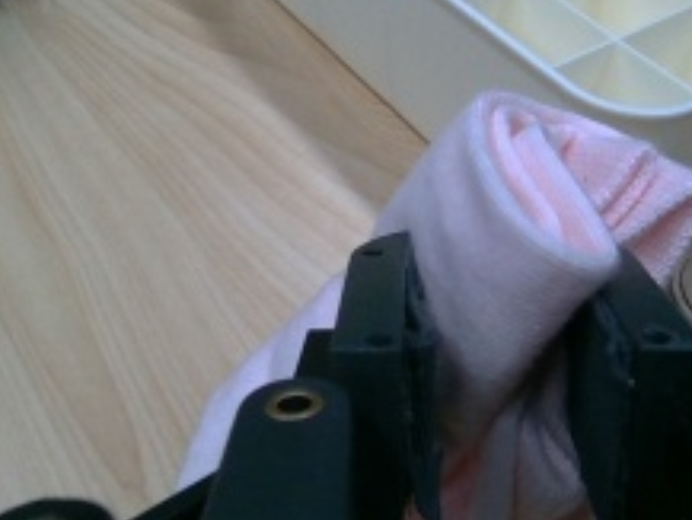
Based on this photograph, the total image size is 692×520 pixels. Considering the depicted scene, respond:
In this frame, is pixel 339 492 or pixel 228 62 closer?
pixel 339 492

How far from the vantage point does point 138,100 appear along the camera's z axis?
12.09 inches

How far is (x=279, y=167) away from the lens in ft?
0.915

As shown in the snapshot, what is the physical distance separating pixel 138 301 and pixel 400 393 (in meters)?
0.184

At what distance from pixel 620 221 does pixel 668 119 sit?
4.04 inches

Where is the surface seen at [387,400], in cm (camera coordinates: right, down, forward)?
(0.5, 1.5, 7.4)

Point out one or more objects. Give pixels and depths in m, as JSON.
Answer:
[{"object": "rolled pink sock", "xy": [534, 221], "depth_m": 0.082}]

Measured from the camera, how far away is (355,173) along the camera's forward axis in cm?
27.5

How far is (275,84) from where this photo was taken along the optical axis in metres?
0.311

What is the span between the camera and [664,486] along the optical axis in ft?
0.240

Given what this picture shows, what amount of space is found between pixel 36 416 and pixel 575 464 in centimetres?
17.7

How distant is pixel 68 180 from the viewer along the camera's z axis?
27.8 cm

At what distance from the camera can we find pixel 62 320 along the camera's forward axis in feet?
0.780

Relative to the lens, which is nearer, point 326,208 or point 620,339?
point 620,339

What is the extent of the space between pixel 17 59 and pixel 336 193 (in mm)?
168

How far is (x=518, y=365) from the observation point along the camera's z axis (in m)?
0.086

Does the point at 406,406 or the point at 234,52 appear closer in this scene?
the point at 406,406

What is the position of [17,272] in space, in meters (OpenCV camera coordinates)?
(-0.112, 0.004, 0.251)
